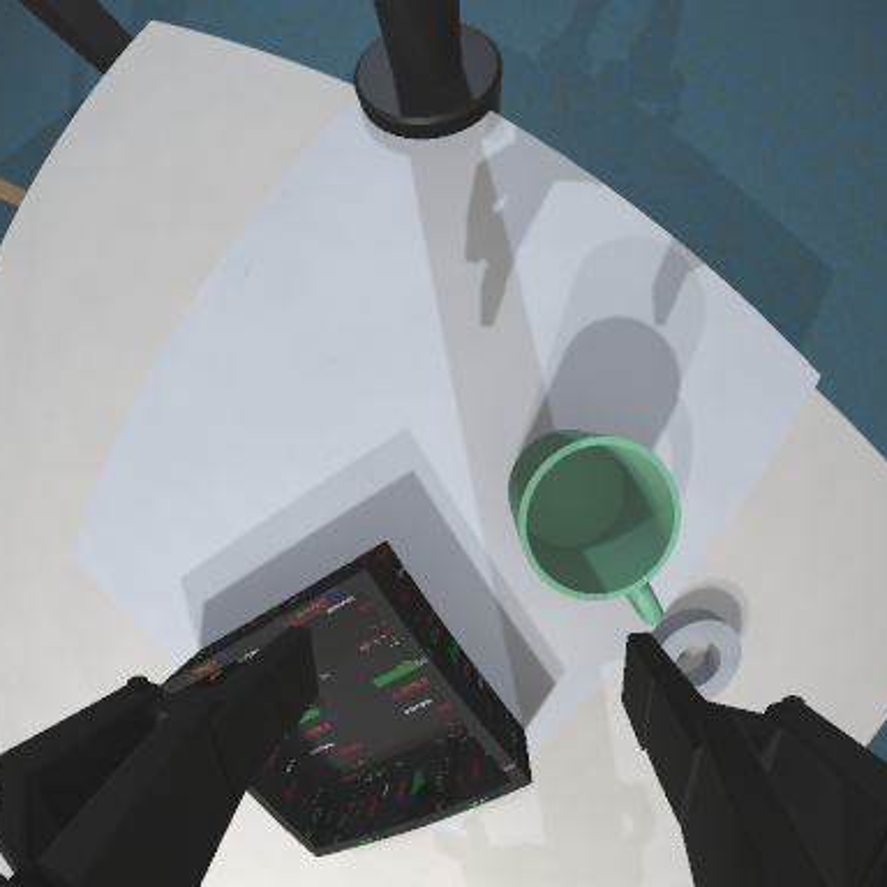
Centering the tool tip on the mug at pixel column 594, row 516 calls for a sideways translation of 5.9 centimeters to the right.
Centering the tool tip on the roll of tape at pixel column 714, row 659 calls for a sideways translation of 14.1 centimeters to the right.
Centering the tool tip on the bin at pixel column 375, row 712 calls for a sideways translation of 7.1 centimeters to the left.
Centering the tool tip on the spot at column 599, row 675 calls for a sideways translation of 6.8 centimeters to the right.
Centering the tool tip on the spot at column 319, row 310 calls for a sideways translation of 9.4 centimeters to the left.
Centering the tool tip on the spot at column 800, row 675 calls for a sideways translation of 22.5 centimeters to the right.
